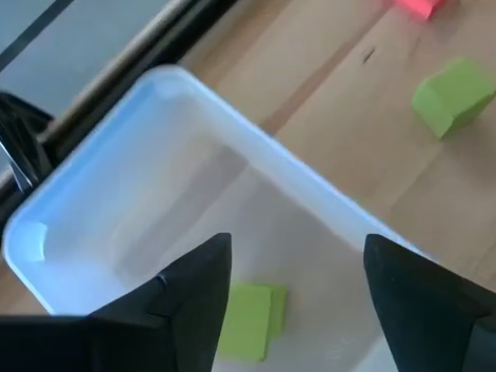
- Could you tell me the side and height adjustment to line the gripper up with the yellow-green block located at (251, 319) (cm)?
- 2.0 cm left and 4.7 cm down
